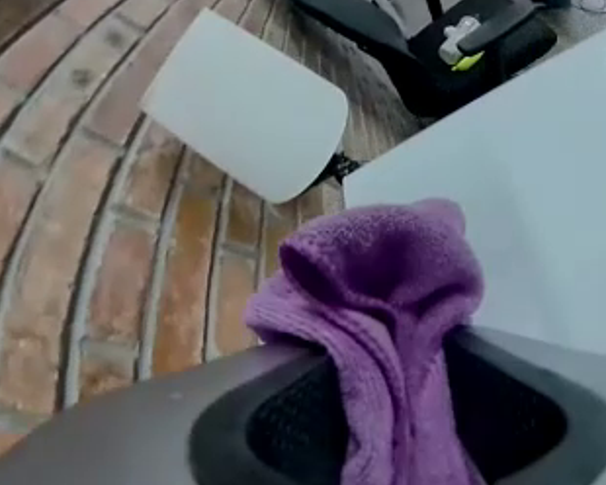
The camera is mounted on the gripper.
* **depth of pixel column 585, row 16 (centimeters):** 71
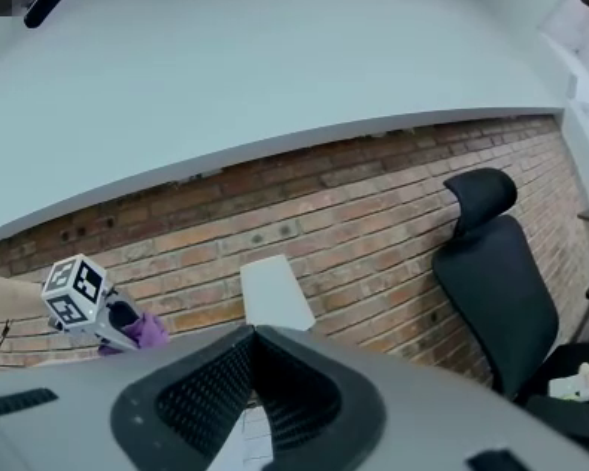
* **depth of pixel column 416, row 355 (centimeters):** 65
